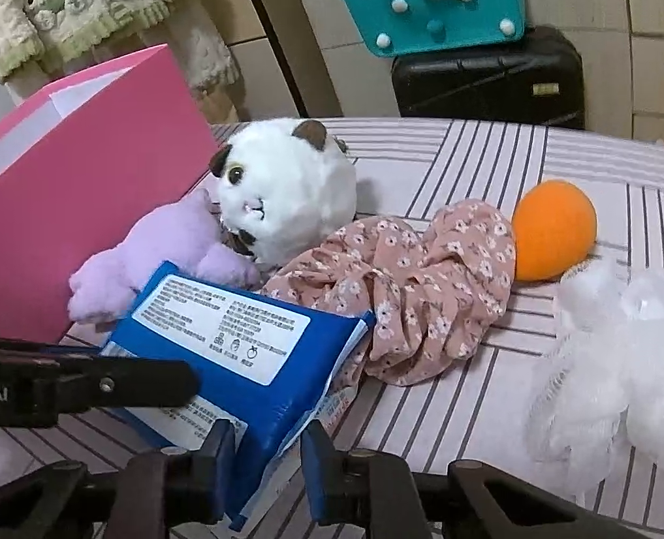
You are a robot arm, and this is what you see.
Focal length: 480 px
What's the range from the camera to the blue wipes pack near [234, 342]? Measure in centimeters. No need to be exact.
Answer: I'd estimate 17 centimeters.
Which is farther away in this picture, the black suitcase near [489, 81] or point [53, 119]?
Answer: The black suitcase near [489, 81] is the farther one.
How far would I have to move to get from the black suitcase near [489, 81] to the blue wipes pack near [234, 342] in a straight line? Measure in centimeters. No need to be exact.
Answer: The distance is about 75 centimeters.
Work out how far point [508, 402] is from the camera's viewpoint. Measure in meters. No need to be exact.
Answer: Its depth is about 0.18 meters.
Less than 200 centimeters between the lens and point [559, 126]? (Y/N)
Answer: Y
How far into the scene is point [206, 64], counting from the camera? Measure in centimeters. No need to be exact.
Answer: Its depth is about 120 centimeters.
